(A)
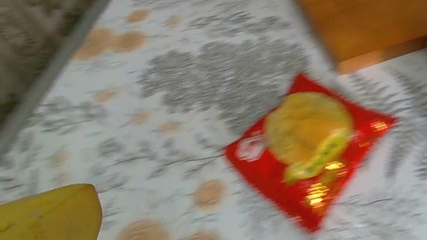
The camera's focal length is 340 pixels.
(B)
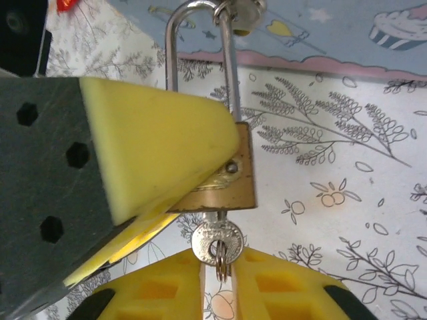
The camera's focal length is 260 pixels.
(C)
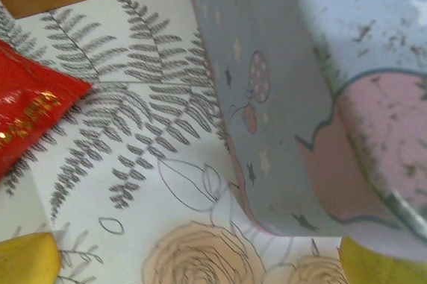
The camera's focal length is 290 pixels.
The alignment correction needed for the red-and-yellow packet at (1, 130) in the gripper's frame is 6 cm to the left and 3 cm up.
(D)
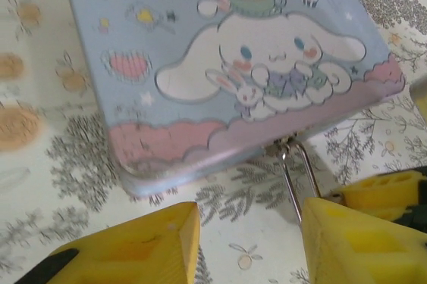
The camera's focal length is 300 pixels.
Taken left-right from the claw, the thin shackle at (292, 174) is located 3 cm to the right.
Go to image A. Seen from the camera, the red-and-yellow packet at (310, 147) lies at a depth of 23 cm.
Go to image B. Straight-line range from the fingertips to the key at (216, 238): 2 cm.
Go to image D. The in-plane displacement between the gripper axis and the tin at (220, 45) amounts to 1 cm to the left and 3 cm up.
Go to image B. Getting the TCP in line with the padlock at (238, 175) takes 1 cm to the right and 4 cm up.
